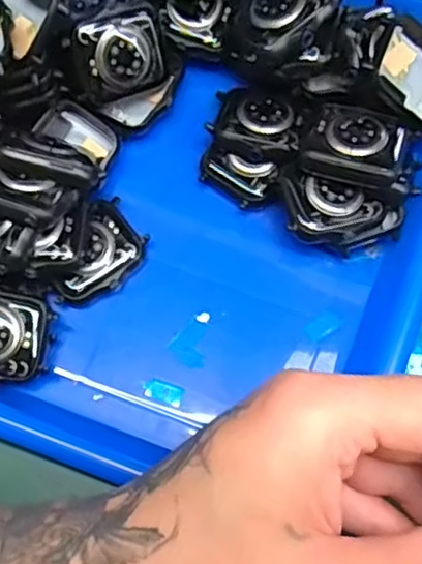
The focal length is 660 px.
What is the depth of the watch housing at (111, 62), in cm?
29.0
